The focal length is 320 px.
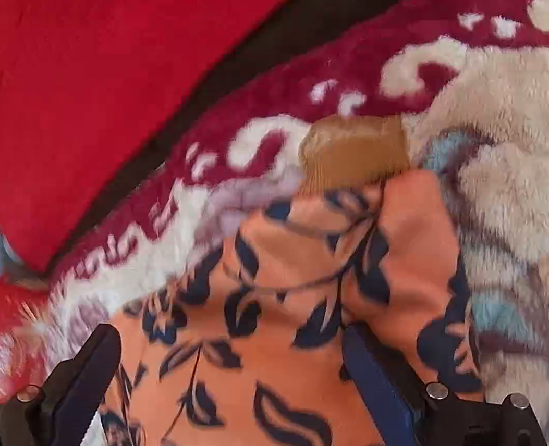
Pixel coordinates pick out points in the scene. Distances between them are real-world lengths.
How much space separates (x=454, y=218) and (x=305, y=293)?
0.068 metres

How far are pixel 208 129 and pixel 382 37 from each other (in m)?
0.148

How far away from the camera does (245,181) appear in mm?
205

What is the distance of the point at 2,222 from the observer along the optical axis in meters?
0.512

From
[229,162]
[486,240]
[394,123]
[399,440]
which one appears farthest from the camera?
[229,162]

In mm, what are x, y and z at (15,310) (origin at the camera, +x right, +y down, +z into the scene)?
(-509, 174, 465)

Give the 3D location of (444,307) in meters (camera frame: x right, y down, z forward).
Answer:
(0.057, 0.027, 0.093)

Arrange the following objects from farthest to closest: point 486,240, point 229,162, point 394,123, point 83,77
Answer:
point 83,77 → point 229,162 → point 394,123 → point 486,240

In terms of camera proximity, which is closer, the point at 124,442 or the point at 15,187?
the point at 124,442

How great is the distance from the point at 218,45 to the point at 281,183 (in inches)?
6.93

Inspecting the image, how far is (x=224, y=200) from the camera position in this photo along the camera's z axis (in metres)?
0.214

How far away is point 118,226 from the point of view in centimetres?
35.8

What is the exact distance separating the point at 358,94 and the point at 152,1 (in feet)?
0.756

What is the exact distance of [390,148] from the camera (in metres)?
0.143

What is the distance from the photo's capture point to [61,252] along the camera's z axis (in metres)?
0.523

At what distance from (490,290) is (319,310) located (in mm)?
69

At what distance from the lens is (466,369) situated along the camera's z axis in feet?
0.272

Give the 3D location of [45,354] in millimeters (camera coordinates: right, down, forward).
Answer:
(-445, 261, 473)

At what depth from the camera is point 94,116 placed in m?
0.334

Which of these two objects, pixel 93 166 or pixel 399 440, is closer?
pixel 399 440

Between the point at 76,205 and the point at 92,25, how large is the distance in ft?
0.932

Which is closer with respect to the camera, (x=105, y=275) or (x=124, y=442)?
(x=124, y=442)

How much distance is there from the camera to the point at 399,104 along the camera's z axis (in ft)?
0.490
